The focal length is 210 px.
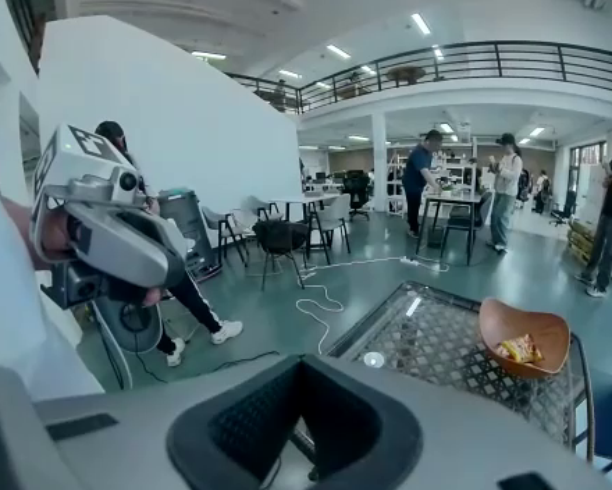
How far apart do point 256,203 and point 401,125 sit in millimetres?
3989

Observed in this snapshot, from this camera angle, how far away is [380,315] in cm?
58.5

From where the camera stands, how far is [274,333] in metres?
1.471

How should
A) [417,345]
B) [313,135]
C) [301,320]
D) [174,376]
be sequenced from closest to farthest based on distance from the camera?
[417,345] < [174,376] < [301,320] < [313,135]

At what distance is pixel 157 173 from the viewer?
216.2cm

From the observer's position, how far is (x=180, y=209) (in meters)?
2.051

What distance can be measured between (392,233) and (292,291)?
221.4cm

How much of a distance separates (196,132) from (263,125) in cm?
122.0

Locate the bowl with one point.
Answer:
[532, 332]

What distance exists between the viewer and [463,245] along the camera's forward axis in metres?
2.654

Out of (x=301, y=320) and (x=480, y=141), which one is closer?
(x=301, y=320)

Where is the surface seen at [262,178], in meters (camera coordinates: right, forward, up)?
(-0.729, 3.414, 1.110)

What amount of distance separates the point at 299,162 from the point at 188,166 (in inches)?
86.46

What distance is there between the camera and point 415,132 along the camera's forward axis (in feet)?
14.489

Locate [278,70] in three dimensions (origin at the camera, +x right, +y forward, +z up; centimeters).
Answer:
(-61.2, 411.2, 406.1)

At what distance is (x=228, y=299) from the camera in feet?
6.312

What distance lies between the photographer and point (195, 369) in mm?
1156

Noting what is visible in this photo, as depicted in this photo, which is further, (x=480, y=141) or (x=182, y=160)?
(x=480, y=141)
